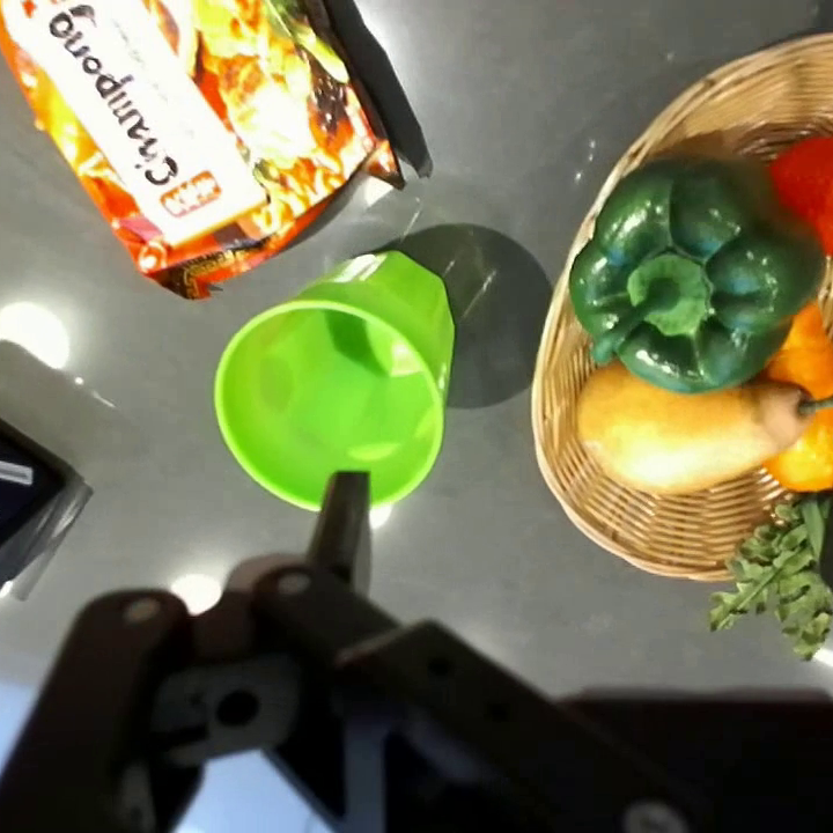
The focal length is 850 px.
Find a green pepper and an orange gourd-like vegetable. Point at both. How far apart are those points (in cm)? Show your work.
Green pepper: at (700, 264), depth ≈ 28.2 cm
Orange gourd-like vegetable: at (818, 461), depth ≈ 35.5 cm
Gap in the image plane ≈ 9.9 cm
Depth gap = 35.5 - 28.2 = 7.3 cm
Distance = sqrt(gap in the image plane^2 + depth gap^2) = sqrt(9.9^2 + 7.3^2) = 12.3 cm
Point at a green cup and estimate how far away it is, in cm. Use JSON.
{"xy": [334, 366], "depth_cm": 41.3}
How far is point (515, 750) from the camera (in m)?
0.079
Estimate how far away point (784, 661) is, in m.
0.474
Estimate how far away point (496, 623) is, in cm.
49.2
